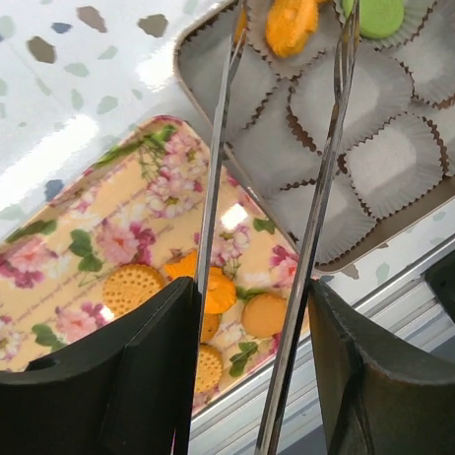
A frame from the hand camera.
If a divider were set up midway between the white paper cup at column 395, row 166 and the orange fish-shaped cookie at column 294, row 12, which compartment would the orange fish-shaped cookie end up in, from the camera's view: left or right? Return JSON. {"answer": "left"}
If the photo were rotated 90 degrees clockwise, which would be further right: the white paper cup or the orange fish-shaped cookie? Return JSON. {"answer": "the orange fish-shaped cookie"}
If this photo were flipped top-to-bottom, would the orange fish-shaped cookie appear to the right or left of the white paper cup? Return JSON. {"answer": "left"}
